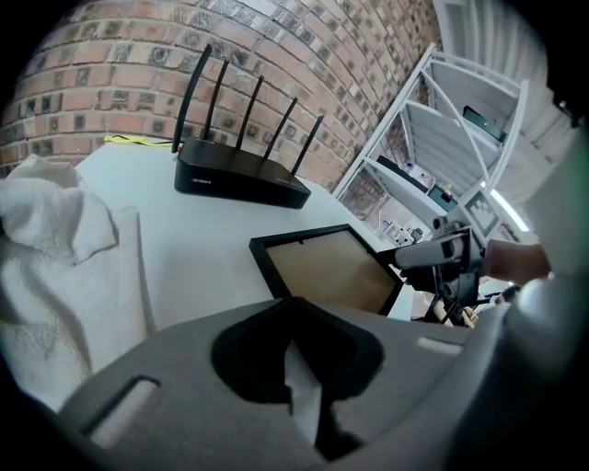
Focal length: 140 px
Where along the depth axis is point (386, 300), counting from the camera? A rough figure will do.
It's 159 mm away.
Looking at this photo, what's the depth of point (204, 180)? A rough figure will do.
159 mm or so.
Judging from the image, how far is point (260, 109) from point (316, 230)? A rough figure will do.
Best guess: 415 mm.
Which is more close to camera, point (260, 109) or point (214, 253)?
The closer one is point (214, 253).
Quick one: depth of point (182, 181)? A rough figure will do.
Somewhere near 145 mm.
In three-dimensional space, how far apart are point (214, 253) and point (386, 300)? A rough figure will do.
roughly 220 mm
Quick one: depth of point (168, 184)? A rough figure will do.
The camera is 152 mm from point (168, 184).
How far would I have to move to get from point (182, 181) to point (204, 180) in a straight line? A rough figure will do.
Straight line: 29 mm.
